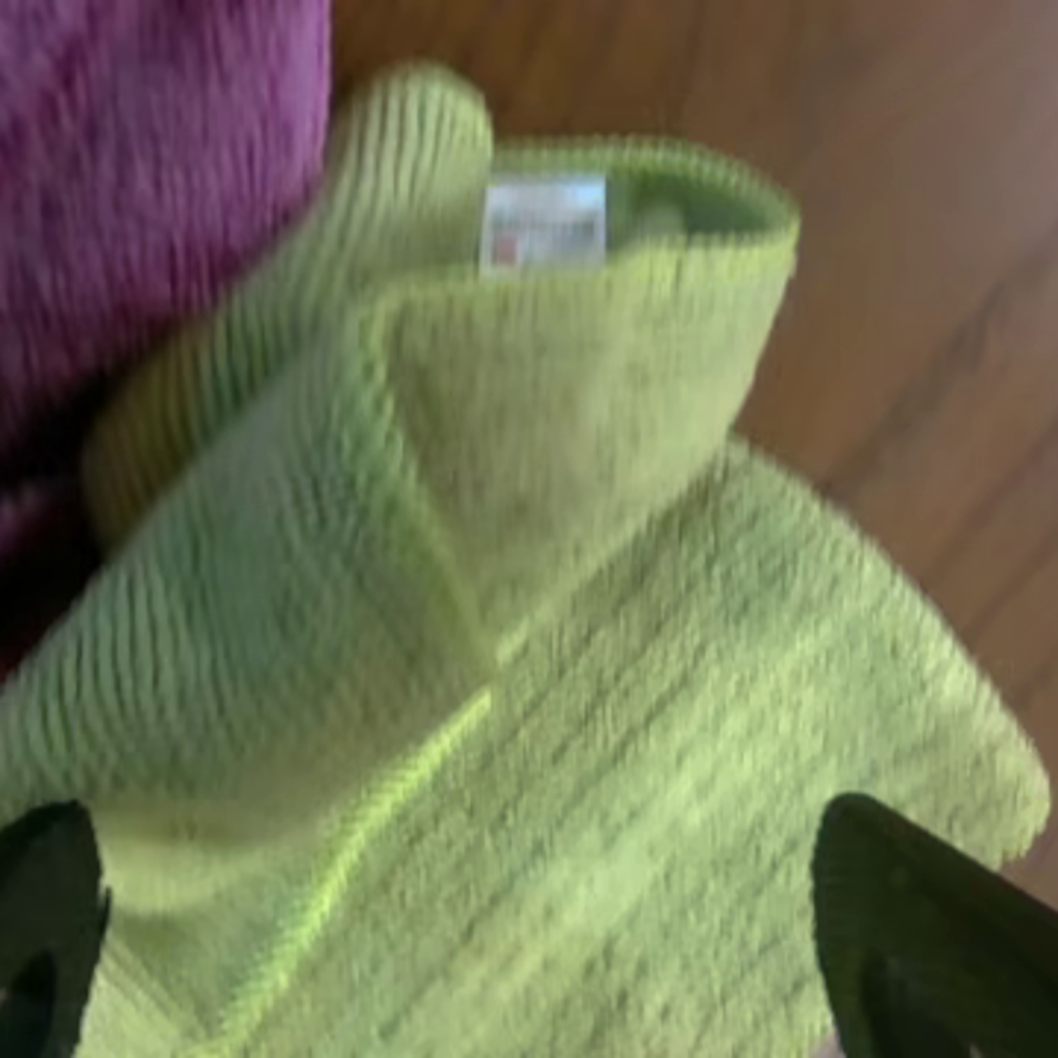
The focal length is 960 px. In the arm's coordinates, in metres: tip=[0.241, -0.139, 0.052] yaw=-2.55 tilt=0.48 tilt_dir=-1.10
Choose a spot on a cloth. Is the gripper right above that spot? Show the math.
Cloth: at (474, 459)
Spot straight below the gripper: (421, 757)
Error right in the picture ≈ 0.005 m
Error up in the picture ≈ 0.043 m
Picture right, in the arm's axes = (cos(yaw), sin(yaw)) = (cos(-2.55), sin(-2.55)) = (-0.830, -0.558)
Picture up, in the arm's axes = (-sin(yaw), cos(yaw)) = (0.558, -0.830)
Move = error right × picture right + error up × picture up = 0.005 × (-0.830, -0.558) + 0.043 × (0.558, -0.830) = (0.020, -0.038) m
Goal = tip + move = (0.241, -0.139) + (0.020, -0.038) = (0.261, -0.177) m
Distance to move = √(0.020² + (-0.038)²) = 0.043 m
Lined up (within 0.02 m)? 0.043 ≥ 0.02, so no
